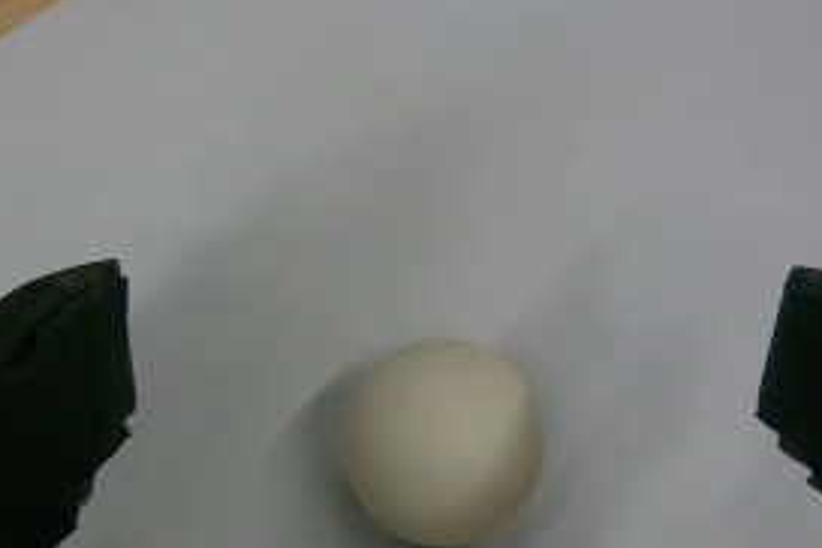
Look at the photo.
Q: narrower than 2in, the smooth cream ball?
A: yes
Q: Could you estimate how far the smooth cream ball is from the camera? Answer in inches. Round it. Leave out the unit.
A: 4
